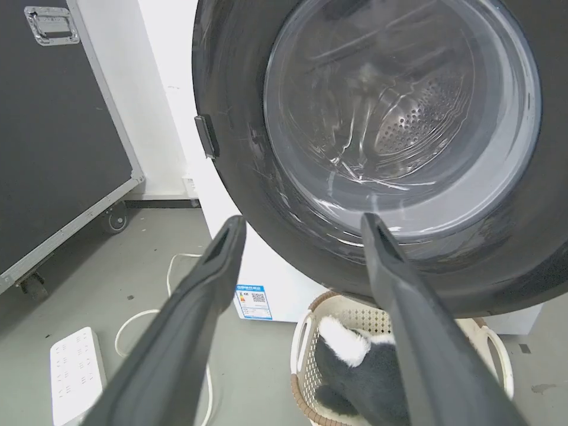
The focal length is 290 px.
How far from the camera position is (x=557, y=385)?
456 millimetres

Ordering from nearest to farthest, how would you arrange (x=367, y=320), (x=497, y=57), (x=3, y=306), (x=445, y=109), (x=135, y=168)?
1. (x=497, y=57)
2. (x=445, y=109)
3. (x=367, y=320)
4. (x=3, y=306)
5. (x=135, y=168)

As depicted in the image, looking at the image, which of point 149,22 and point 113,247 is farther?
point 113,247

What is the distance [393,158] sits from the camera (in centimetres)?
42.2

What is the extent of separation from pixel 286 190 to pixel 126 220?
41.14 inches

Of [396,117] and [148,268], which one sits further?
[148,268]

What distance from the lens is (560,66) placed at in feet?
0.862

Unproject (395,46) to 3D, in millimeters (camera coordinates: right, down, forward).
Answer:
(139, -210, 344)

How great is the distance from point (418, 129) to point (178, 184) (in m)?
1.043

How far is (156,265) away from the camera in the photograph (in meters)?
0.970

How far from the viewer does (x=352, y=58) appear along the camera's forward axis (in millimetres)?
365

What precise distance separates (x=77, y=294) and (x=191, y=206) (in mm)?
504

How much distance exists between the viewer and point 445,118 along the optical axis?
0.373 metres

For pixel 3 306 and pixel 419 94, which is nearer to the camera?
pixel 419 94

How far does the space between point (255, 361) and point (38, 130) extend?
860mm

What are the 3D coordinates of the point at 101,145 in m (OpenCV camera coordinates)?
(-0.633, -0.236, 1.045)

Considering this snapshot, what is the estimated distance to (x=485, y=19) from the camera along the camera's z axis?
0.969 feet

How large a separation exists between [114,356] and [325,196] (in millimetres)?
630

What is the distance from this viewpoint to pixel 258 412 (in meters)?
0.531

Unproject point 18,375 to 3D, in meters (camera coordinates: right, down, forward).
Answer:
(-0.623, 0.381, 0.704)

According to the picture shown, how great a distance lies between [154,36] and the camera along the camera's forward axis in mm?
387

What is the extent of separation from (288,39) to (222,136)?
15.4cm

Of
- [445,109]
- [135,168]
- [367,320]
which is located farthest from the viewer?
[135,168]
